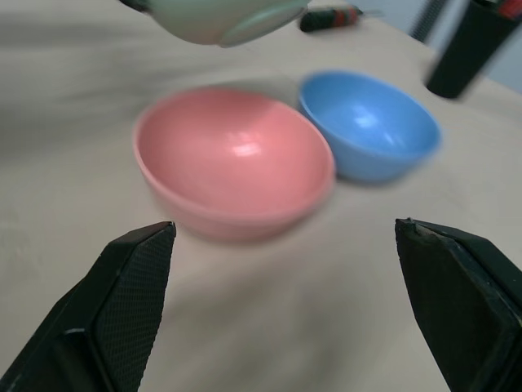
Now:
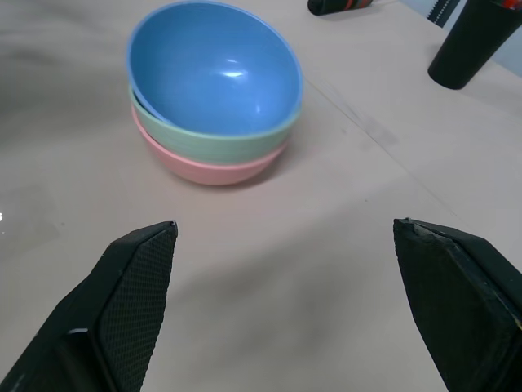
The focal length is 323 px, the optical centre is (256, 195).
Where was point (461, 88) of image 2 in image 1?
[458, 97]
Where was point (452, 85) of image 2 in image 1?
[450, 94]
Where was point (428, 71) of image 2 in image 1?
[424, 83]
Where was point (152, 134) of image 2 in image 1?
moved
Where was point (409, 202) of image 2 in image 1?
[436, 213]
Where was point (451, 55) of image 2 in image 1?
[448, 66]
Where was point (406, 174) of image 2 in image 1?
[426, 184]
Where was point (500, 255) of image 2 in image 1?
on the gripper
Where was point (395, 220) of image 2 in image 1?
on the gripper
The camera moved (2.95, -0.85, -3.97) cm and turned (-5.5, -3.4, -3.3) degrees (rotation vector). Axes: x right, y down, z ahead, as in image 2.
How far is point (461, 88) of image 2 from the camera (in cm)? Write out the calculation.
Match in image 1: (458, 97)
Lens distortion: small
Corrected for the turn = (458, 97) rotated by (5.5, 3.4, 3.3) degrees = (500, 71)
Shift in x = 500 - 461 = 39 px
Pixels from centre = 500 - 256 = 244 px
Depth = (focal length · move right - pixels from centre · move ahead) / shift = (323 · 2.95 - 244 · (-3.97)) / 39 = (952.85 - (-968.68)) / 39 = 1921.53 / 39 = 49.3 cm
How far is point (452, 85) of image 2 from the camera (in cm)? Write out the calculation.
Match in image 1: (450, 94)
Lens distortion: small
Corrected for the turn = (450, 94) rotated by (5.5, 3.4, 3.3) degrees = (492, 67)
Shift in x = 492 - 452 = 40 px
Pixels from centre = 492 - 256 = 236 px
Depth = (focal length · move right - pixels from centre · move ahead) / shift = (323 · 2.95 - 236 · (-3.97)) / 40 = (952.85 - (-936.92)) / 40 = 1889.77 / 40 = 47.2 cm
